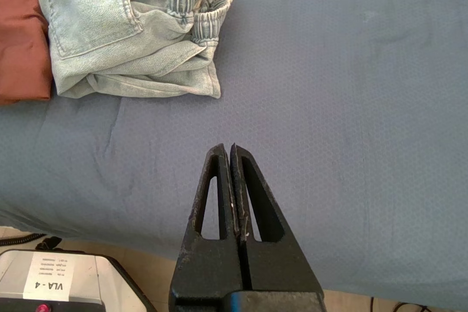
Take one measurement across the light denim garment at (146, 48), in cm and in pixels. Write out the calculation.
Actual span ≈ 27.4 cm
Endpoints: (50, 48), (215, 48)
Span in pixels = 215 - 50 = 165 px
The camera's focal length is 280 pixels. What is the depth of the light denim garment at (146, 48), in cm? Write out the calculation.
Depth = focal length × actual span / span in pixels = 280 × 27.4 / 165 = 46.5 cm
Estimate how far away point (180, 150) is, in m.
0.484
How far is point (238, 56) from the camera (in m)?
0.552
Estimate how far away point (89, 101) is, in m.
0.511
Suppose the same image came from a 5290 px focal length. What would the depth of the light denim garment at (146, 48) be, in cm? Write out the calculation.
Depth = focal length × actual span / span in pixels = 5290 × 27.4 / 165 = 878.5 cm
